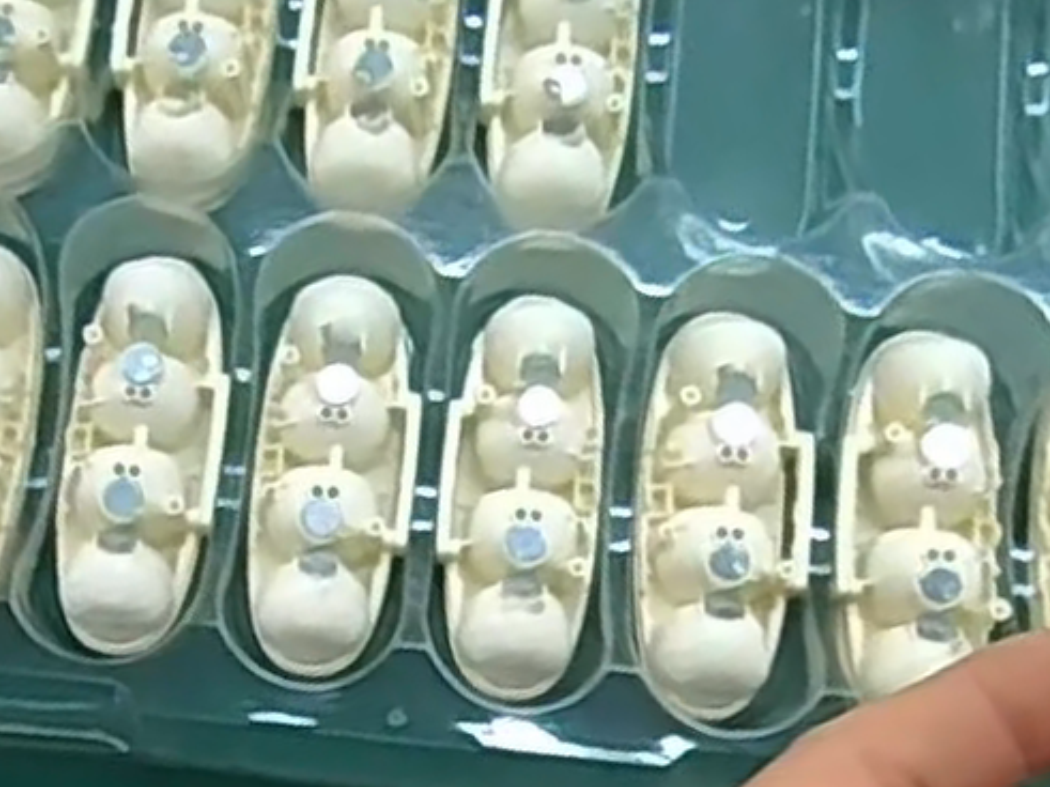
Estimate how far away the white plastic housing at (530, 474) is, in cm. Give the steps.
Endpoints: (530, 294), (509, 702)
Physical span ≈ 6.5 cm
Span in the image = √((530 − 509)² + (702 − 294)²) = 409 px
Focal length ≈ 1610 px
Distance from the camera = focal length × physical span ÷ span in the image = 1610 × 6.5 ÷ 409 = 25.6 cm
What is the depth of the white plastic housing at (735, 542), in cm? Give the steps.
Endpoints: (735, 313), (711, 724)
Physical span ≈ 6.5 cm
Span in the image = √((735 − 711)² + (724 − 313)²) = 412 px
Distance from the camera = focal length × physical span ÷ span in the image = 1610 × 6.5 ÷ 412 = 25.4 cm
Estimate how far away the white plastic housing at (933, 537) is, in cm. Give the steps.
Endpoints: (910, 329), (928, 676)
Physical span ≈ 5.4 cm
Span in the image = √((928 − 910)² + (676 − 329)²) = 347 px
Distance from the camera = focal length × physical span ÷ span in the image = 1610 × 5.4 ÷ 347 = 25.1 cm
